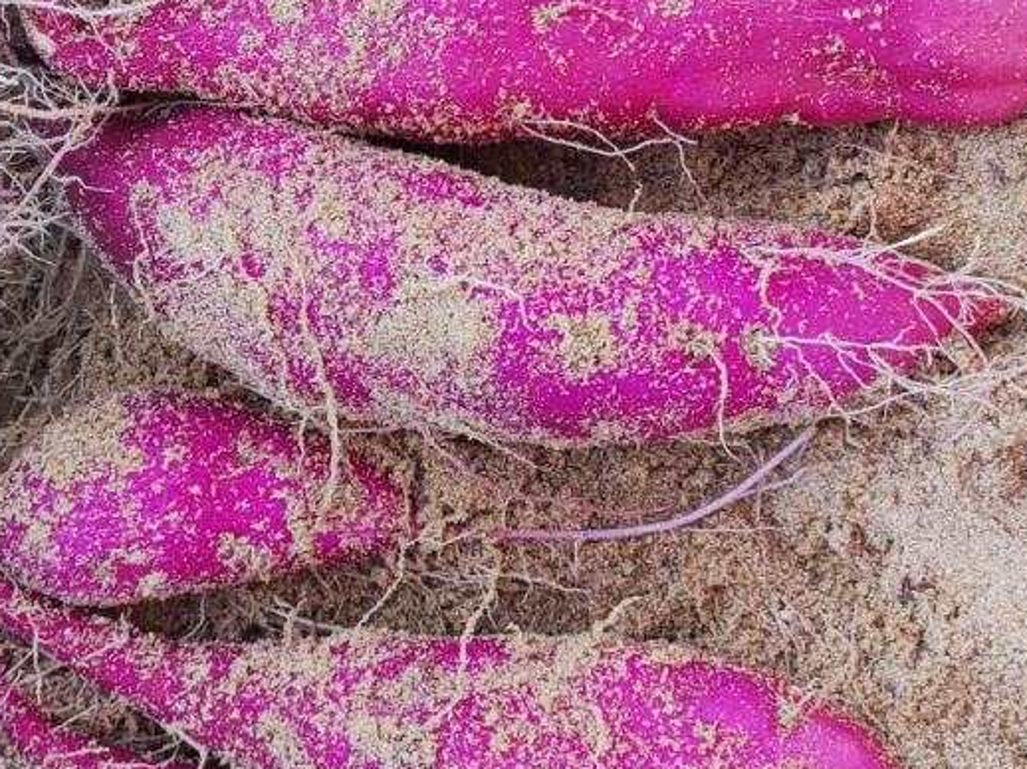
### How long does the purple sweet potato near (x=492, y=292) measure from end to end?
6.7 in

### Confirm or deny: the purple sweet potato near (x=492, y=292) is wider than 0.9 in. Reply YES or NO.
YES

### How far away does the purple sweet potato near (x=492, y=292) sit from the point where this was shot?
18.7 in

